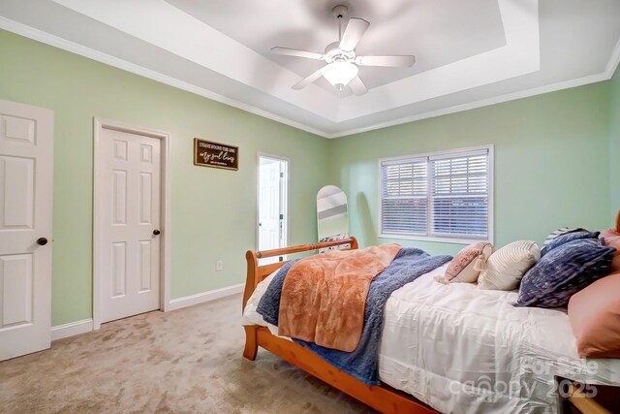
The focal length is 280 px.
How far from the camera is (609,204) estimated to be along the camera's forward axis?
292 centimetres

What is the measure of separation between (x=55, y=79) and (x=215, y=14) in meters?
1.51

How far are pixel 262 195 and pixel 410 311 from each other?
3772 mm

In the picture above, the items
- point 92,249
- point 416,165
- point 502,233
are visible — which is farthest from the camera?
point 416,165

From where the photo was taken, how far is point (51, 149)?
232 cm

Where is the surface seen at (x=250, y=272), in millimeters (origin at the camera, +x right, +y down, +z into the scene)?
(-455, 503, 2121)

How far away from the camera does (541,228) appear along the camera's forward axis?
3303 millimetres

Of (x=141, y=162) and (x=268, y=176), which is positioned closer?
(x=141, y=162)

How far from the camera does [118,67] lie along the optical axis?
2766 mm

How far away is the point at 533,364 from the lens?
106 centimetres

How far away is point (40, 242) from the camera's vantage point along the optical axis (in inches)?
88.8

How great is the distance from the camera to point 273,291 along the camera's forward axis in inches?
75.1

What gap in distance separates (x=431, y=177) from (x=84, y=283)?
4363 millimetres

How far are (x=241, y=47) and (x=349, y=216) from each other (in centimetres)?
311

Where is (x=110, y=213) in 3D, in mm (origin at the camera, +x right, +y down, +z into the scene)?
(-2007, 68, 2803)

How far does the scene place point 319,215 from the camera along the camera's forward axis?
476 cm

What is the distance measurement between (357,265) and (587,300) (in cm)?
119

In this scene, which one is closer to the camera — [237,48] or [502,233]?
[237,48]

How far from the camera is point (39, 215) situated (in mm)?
2268

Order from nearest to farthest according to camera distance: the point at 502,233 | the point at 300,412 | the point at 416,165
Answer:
the point at 300,412 → the point at 502,233 → the point at 416,165

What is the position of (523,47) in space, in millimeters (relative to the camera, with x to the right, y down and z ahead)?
(2131, -1595, 2773)

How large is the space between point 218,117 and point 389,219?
301 cm

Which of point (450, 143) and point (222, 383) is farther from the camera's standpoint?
point (450, 143)
